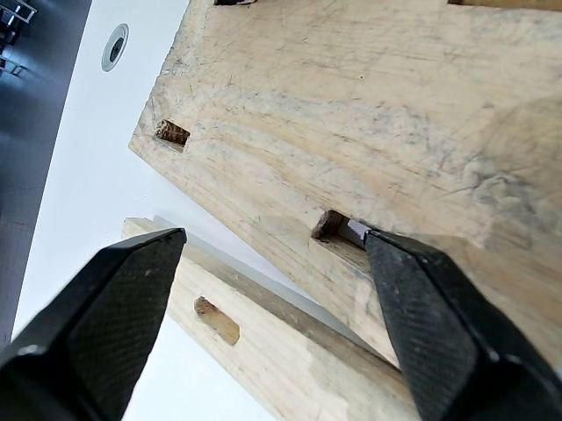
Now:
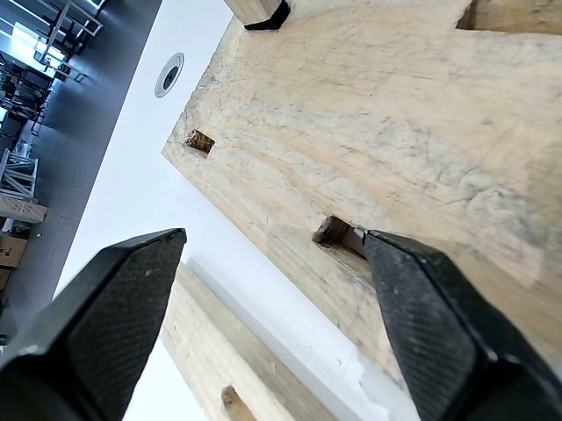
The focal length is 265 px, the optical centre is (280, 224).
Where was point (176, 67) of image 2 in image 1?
[121, 39]
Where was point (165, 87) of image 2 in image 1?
[112, 59]
